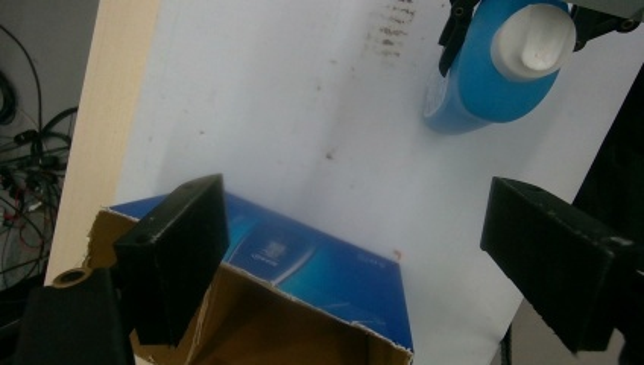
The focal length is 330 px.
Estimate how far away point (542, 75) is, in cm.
15.2
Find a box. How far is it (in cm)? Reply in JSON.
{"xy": [284, 268], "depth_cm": 26.5}
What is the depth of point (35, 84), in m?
1.147
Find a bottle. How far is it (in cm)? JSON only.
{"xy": [517, 49], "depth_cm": 15.0}
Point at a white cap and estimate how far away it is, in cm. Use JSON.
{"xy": [535, 37], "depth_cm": 14.4}
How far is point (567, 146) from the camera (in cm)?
33.5
